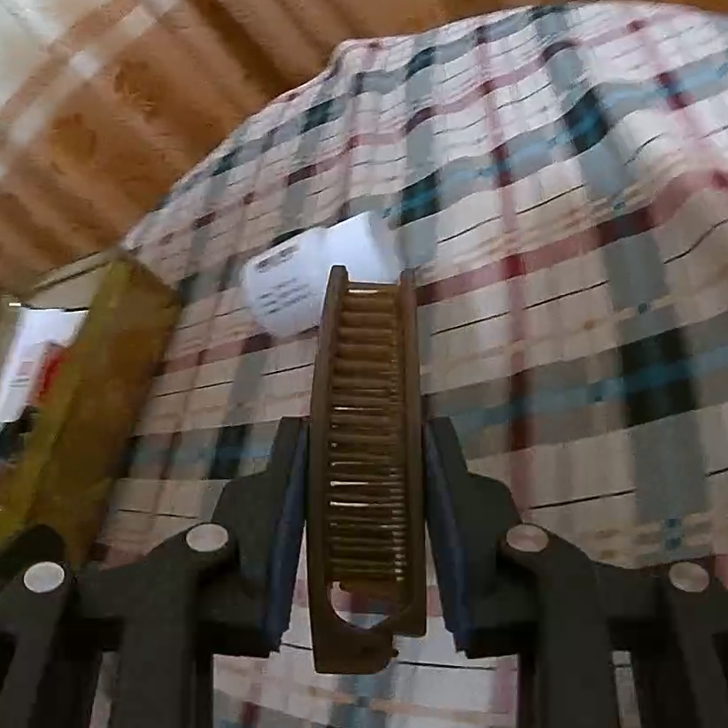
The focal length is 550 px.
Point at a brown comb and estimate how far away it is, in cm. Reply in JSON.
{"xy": [366, 424], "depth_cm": 11.2}
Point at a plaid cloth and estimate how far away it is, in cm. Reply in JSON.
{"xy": [725, 312], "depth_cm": 12.0}
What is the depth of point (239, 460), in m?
0.206
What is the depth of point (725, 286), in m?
0.122
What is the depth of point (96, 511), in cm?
23.4
